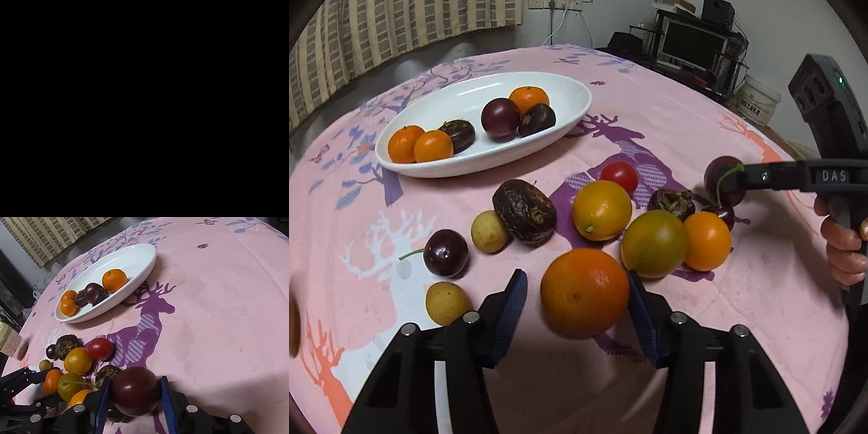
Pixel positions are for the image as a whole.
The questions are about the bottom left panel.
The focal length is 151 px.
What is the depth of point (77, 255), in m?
1.070
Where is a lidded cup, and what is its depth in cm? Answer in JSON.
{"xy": [10, 343], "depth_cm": 31.8}
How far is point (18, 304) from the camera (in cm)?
131.0
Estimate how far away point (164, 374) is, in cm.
14.7
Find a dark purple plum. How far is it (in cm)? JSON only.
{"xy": [135, 391], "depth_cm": 10.2}
